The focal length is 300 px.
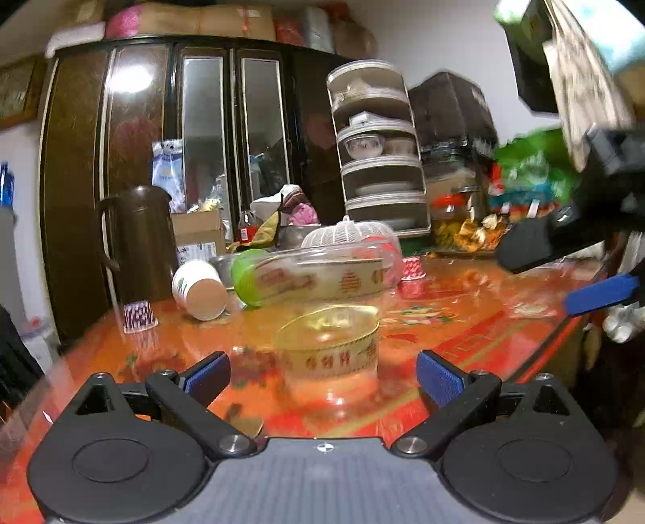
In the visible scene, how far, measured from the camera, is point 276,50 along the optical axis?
1228mm

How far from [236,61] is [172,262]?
1212 millimetres

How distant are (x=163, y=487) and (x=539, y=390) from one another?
0.346 feet

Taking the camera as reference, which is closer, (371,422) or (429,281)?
(371,422)

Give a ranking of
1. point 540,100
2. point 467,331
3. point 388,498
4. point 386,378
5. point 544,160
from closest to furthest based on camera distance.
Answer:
point 388,498 → point 386,378 → point 467,331 → point 540,100 → point 544,160

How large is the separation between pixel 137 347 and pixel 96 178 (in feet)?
3.561

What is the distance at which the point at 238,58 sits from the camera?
3.757 ft

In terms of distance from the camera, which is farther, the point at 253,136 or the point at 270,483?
the point at 253,136

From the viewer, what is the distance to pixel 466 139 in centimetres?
95.6

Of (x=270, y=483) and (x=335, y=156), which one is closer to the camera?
(x=270, y=483)

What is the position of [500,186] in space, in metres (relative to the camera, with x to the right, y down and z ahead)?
(0.650, -0.363, 0.910)

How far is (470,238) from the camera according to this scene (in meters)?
0.576

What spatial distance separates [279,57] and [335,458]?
68.86 inches

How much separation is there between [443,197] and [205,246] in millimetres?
605

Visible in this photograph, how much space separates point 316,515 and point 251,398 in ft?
0.396

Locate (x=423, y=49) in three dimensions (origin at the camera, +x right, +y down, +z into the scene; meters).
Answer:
(0.575, -1.348, 1.244)

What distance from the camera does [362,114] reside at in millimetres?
666

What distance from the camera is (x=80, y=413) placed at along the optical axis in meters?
0.062

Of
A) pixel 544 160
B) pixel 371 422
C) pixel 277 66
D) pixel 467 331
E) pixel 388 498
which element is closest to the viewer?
pixel 388 498

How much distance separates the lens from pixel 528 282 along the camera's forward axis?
0.313 meters

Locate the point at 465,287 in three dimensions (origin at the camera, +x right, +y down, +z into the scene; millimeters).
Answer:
(176, 2, 340)

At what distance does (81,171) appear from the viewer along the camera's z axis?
2.790 feet

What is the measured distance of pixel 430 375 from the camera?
12.0 centimetres
